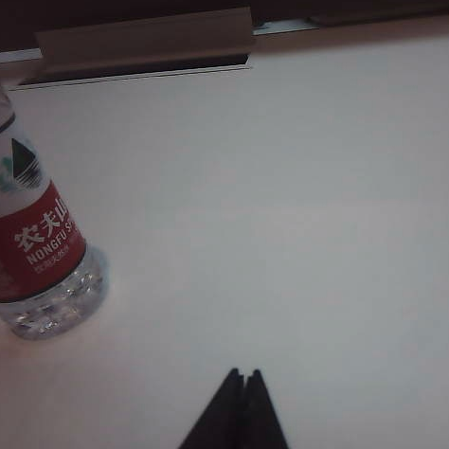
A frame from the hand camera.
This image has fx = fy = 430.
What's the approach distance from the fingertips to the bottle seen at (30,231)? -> 129 mm
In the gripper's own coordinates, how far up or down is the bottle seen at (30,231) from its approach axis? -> Down 44 mm
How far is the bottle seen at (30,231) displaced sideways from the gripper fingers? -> Left 130 mm
